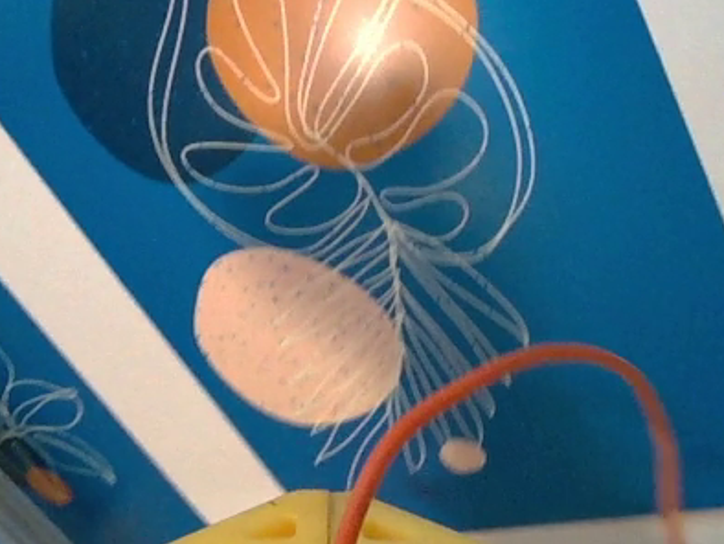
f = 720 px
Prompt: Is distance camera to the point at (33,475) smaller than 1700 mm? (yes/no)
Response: Yes.

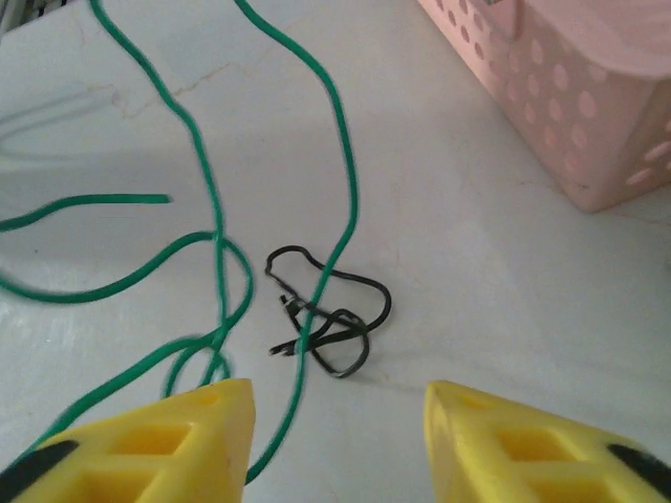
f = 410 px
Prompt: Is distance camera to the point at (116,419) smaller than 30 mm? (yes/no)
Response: No.

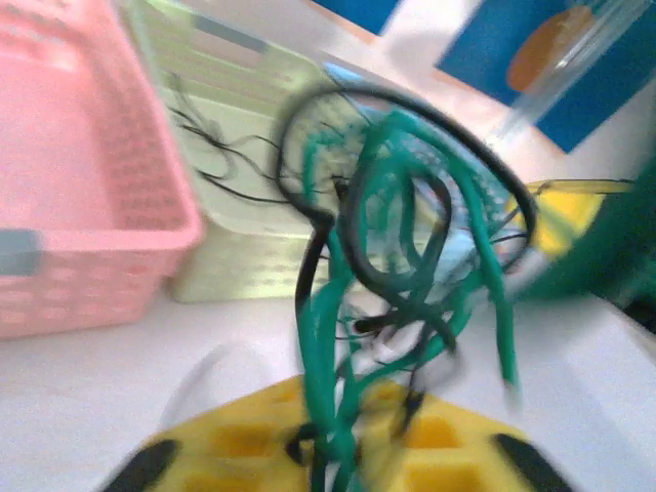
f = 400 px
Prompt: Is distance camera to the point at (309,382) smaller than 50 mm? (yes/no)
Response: No.

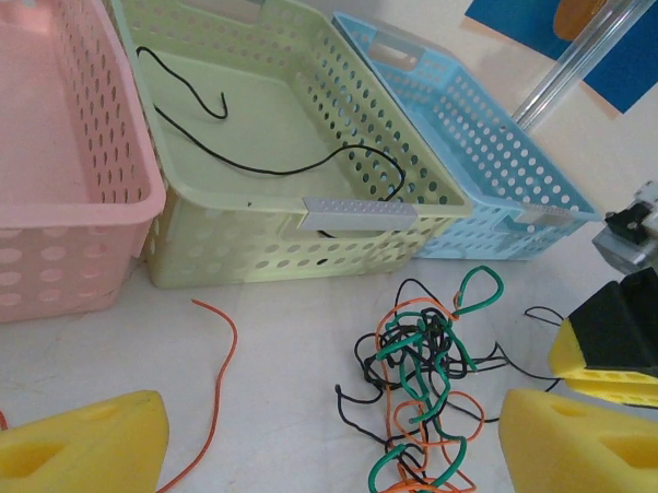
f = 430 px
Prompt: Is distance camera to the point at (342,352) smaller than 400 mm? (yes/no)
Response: Yes.

